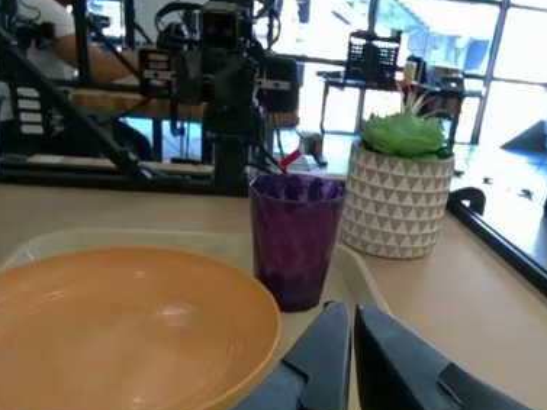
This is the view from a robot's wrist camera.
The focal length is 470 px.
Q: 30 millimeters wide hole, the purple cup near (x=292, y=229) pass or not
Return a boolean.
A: False
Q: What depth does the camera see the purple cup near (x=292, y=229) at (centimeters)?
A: 42 centimeters.
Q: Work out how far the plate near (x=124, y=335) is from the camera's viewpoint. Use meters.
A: 0.40 meters.
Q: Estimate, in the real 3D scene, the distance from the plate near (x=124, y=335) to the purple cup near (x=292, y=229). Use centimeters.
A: 17 centimeters.
